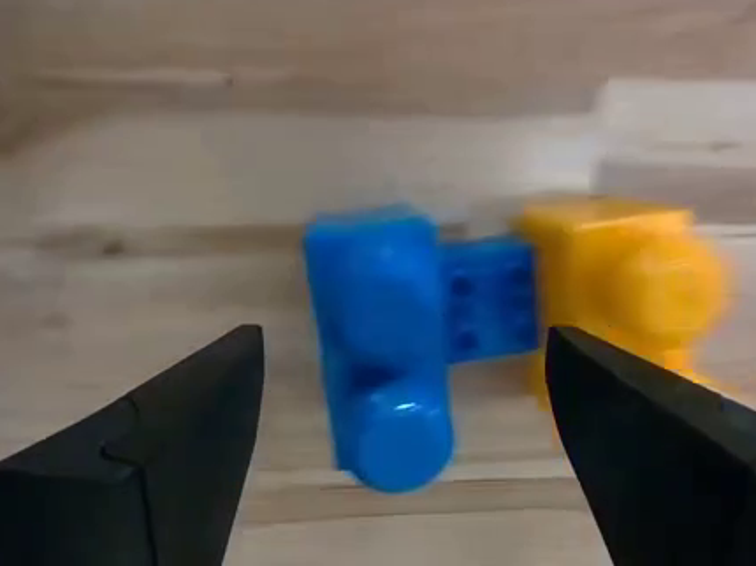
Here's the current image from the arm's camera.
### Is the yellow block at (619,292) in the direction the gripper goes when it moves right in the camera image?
Yes

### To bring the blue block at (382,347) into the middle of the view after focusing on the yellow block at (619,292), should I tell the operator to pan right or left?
Left

